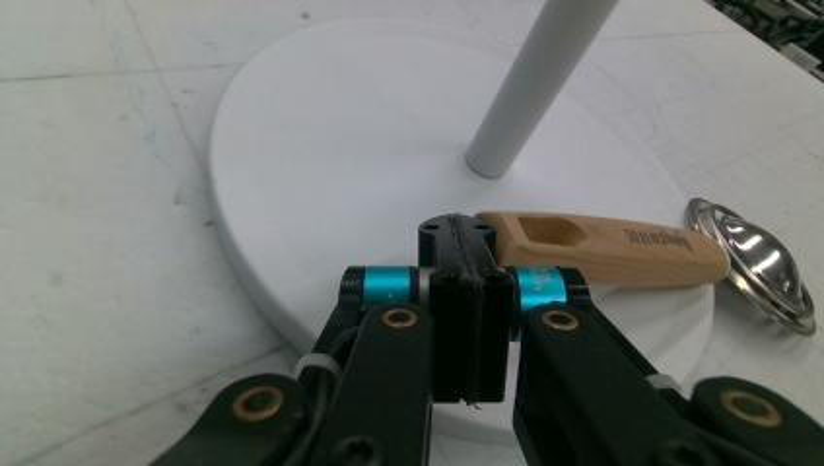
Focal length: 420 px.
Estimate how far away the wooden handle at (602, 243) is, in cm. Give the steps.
Physical size ≈ 2.1 cm
Edge pixels: (599, 283), (605, 217)
Apparent size = sqrt((605 - 599)^2 + (283 - 217)^2) = 66 px
Distance from the camera = focal length * physical size / apparent size = 420 * 2.1 / 66 = 13.4 cm
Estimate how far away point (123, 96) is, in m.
0.156
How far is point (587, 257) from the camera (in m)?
0.115
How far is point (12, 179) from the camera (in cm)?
12.5
